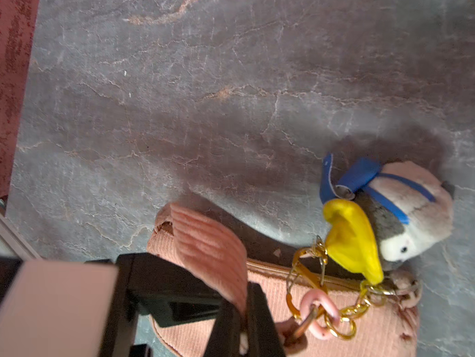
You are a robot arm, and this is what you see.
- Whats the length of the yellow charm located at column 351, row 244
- 4.8 cm
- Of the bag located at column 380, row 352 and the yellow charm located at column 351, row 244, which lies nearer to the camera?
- The yellow charm
